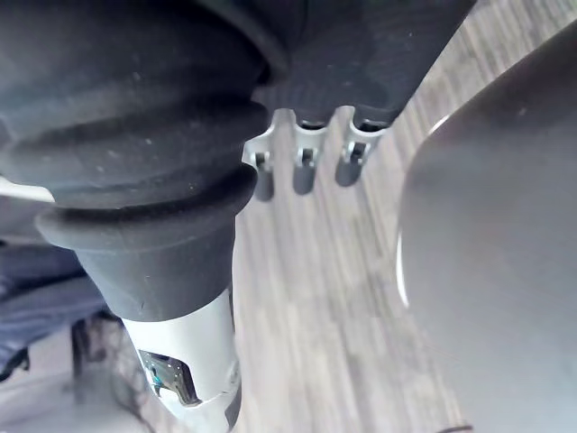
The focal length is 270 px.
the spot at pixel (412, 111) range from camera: 63 centimetres.
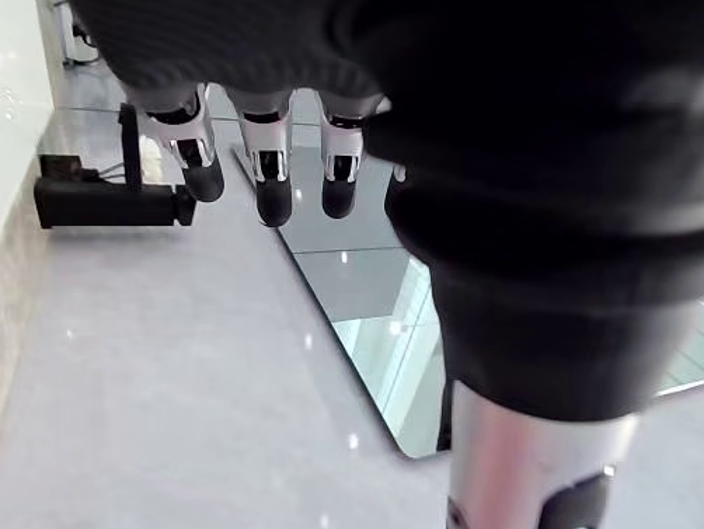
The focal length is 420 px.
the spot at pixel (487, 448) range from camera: 8 centimetres.
